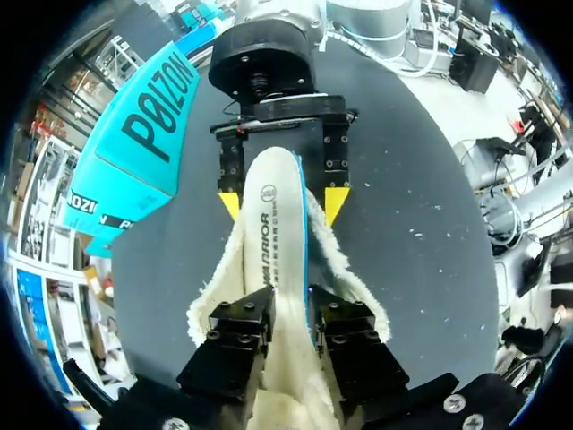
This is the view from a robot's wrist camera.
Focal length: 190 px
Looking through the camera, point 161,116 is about 22.6cm away.
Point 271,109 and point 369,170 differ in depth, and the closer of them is point 271,109.
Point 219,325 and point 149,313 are 26.4cm apart.
